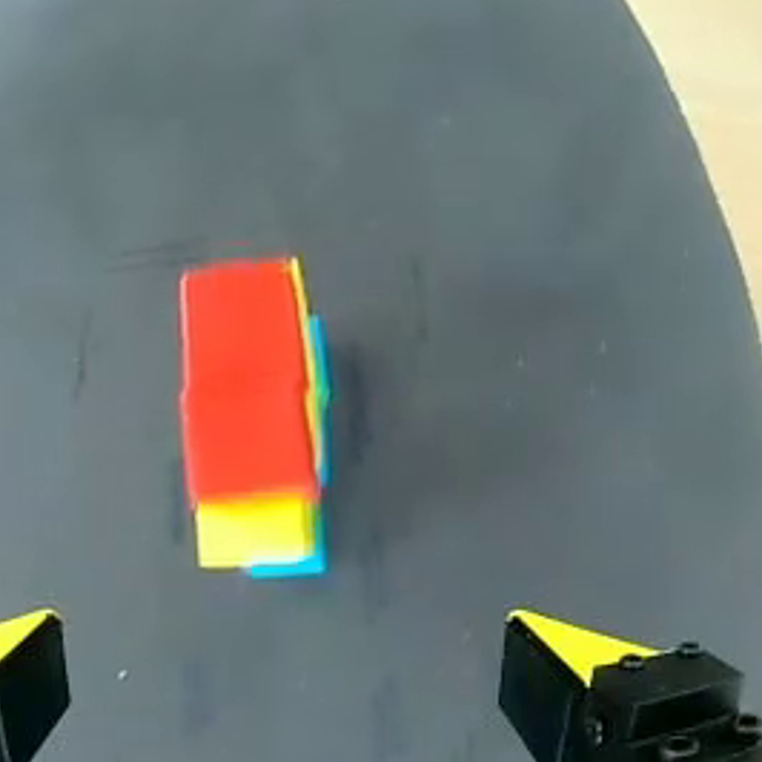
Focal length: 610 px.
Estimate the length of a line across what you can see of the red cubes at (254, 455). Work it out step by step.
Actual size: about 8.7 cm
Edges: (254, 262), (254, 574)
Size in the image = 574 - 262 = 312 px
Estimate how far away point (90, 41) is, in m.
0.337
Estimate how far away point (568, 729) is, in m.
0.078
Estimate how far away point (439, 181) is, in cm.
28.6
